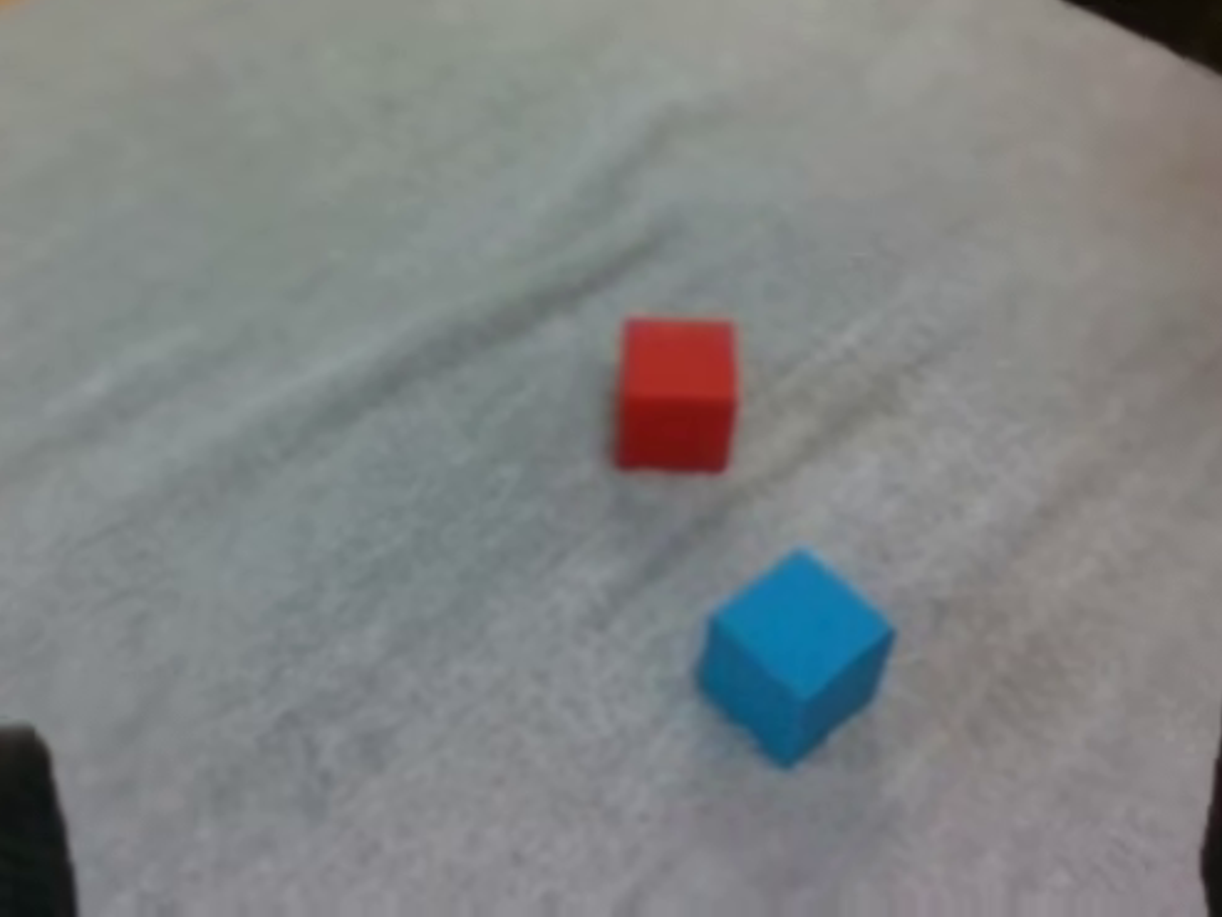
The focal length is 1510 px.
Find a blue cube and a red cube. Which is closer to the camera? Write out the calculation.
Blue cube: pixel (794, 655), depth ~ 45.7 cm
Red cube: pixel (677, 390), depth ~ 53.7 cm
Comparison: 45.7 < 53.7
Closer to the camera: blue cube
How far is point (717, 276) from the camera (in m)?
0.655
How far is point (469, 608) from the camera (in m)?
0.525
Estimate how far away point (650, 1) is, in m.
0.822
